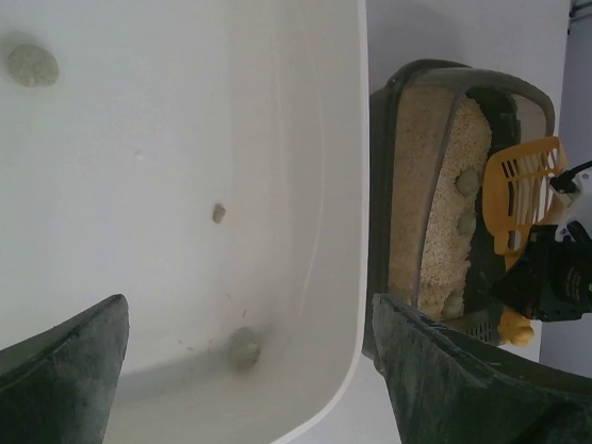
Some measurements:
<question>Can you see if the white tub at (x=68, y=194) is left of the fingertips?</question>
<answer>Yes</answer>
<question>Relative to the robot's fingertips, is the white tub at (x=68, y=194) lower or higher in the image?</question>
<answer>In the image, the white tub at (x=68, y=194) appears higher than the robot's fingertips.</answer>
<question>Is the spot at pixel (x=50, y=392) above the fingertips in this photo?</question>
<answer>No.</answer>
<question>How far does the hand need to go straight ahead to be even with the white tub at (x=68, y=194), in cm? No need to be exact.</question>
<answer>Still 15 centimeters.</answer>
